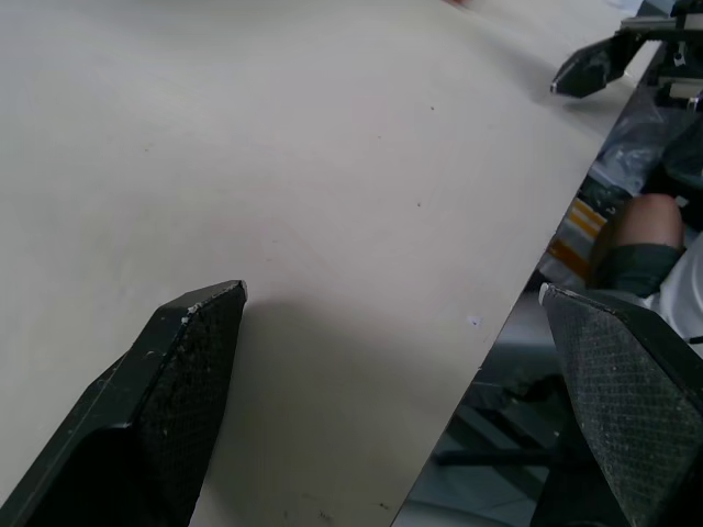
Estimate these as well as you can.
Estimate the camera's range to the surface at <222, 161>. I need it in mm. Just the number.
Answer: 124
Compute the norm of the vector from the surface at <159, 134> to the surface at <260, 278>. I need it in mm. Just the number.
Answer: 54
Along the viewing direction, how far away is the surface at <572, 76>? I need it in mm. Just the number.
Answer: 238
What's the distance to the surface at <336, 464> from the camera position? I need it in mm. Just the number.
Answer: 86
